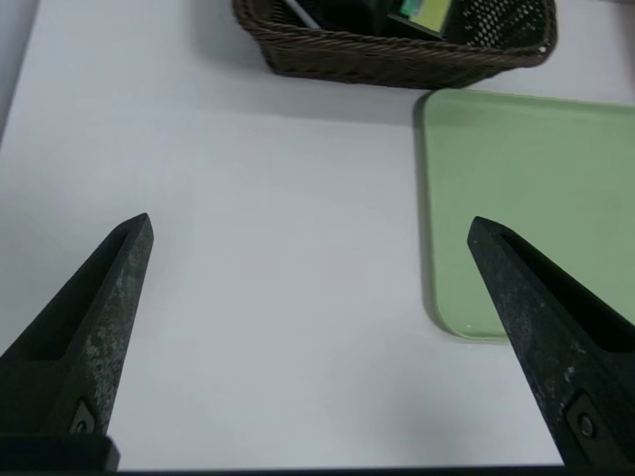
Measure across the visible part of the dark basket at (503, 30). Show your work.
Physical span ≈ 27.0 cm
Edge pixels: (258, 44), (555, 44)
Apparent span = 555 - 258 = 297 px
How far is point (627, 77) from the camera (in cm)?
50.3
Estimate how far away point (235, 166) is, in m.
0.43
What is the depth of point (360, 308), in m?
0.40
